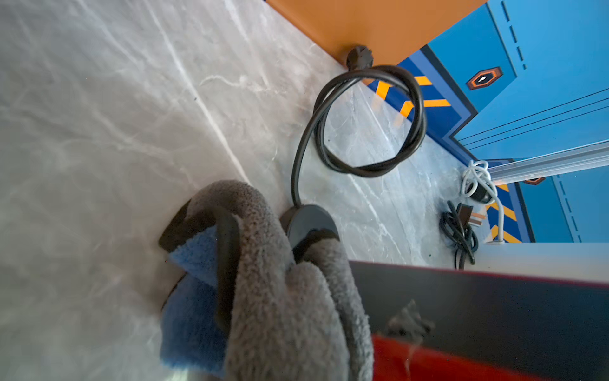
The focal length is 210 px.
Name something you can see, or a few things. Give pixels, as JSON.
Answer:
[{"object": "cloth", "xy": [280, 297]}, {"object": "looped power cord", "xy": [362, 124]}]

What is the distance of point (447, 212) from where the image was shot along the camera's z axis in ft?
1.312

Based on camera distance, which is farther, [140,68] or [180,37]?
[180,37]

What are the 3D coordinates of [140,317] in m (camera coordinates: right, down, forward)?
(-0.085, 0.066, 0.115)

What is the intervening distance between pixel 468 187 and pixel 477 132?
0.399 feet

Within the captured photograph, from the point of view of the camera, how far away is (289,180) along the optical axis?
196mm

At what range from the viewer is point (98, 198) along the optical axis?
0.114 m

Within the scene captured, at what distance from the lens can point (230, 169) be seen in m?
0.163

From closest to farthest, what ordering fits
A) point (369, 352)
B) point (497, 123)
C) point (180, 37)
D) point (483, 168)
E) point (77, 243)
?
point (369, 352)
point (77, 243)
point (180, 37)
point (497, 123)
point (483, 168)

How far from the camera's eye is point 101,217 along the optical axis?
0.113 m

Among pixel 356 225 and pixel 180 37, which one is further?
pixel 356 225

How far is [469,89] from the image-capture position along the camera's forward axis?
14.72 inches

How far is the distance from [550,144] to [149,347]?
0.847 meters

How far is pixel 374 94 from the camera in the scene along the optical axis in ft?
1.112

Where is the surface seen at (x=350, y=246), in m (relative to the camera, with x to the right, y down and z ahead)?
(0.057, 0.060, 0.230)

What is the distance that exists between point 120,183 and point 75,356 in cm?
7.9

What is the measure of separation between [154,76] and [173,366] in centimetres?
16.1

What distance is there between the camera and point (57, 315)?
0.320 ft
